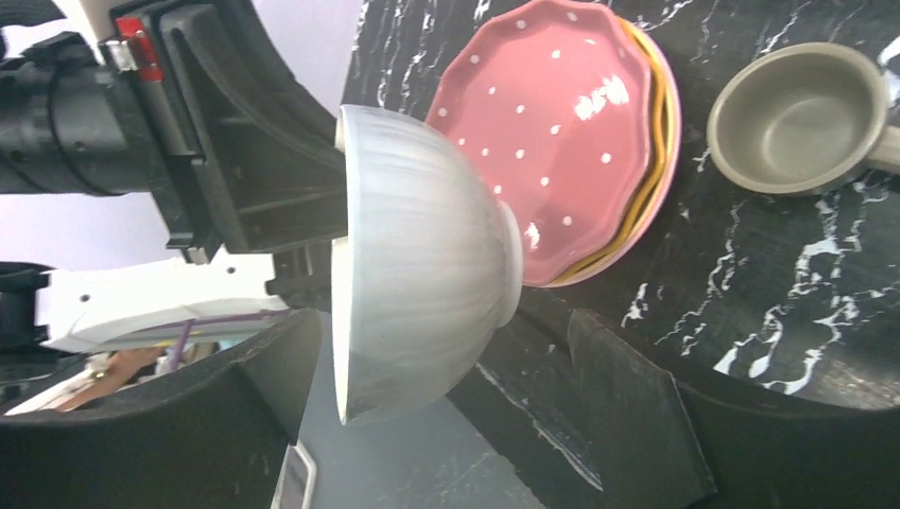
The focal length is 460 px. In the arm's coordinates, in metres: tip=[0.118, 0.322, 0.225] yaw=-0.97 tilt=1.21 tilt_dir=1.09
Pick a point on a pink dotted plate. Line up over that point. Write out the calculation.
Pink dotted plate: pixel (541, 103)
Going straight down, the gripper lands at: (499, 311)
Error right in the image: about -0.077 m (as if seen from straight overhead; perspective puts the point's pixel right of the landing spot)
Error up in the image: about 0.141 m
Image right, in the arm's axes = (cos(yaw), sin(yaw)) = (cos(-0.97), sin(-0.97)) = (0.565, -0.825)
Image up, in the arm's axes = (-sin(yaw), cos(yaw)) = (0.825, 0.565)
Move = error right * image right + error up * image up = -0.077 * (0.565, -0.825) + 0.141 * (0.825, 0.565) = (0.073, 0.143) m
Goal = tip + move = (0.118, 0.322) + (0.073, 0.143) = (0.191, 0.465) m
Length of the move = sqrt(0.073^2 + 0.143^2) = 0.161 m
Lined up before the move (within 0.02 m)? 0.161 >= 0.02, so no
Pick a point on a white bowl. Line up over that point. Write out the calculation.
White bowl: pixel (426, 257)
Going straight down, the gripper lands at: (499, 311)
Error right in the image: about 0.017 m (as if seen from straight overhead; perspective puts the point's pixel left of the landing spot)
Error up in the image: about 0.016 m
Image right, in the arm's axes = (cos(yaw), sin(yaw)) = (cos(-0.97), sin(-0.97)) = (0.565, -0.825)
Image up, in the arm's axes = (-sin(yaw), cos(yaw)) = (0.825, 0.565)
Move = error right * image right + error up * image up = 0.017 * (0.565, -0.825) + 0.016 * (0.825, 0.565) = (0.023, -0.005) m
Goal = tip + move = (0.118, 0.322) + (0.023, -0.005) = (0.141, 0.317) m
Length of the move = sqrt(0.023^2 + (-0.005)^2) = 0.024 m
Lined up before the move (within 0.02 m)? 0.024 >= 0.02, so no
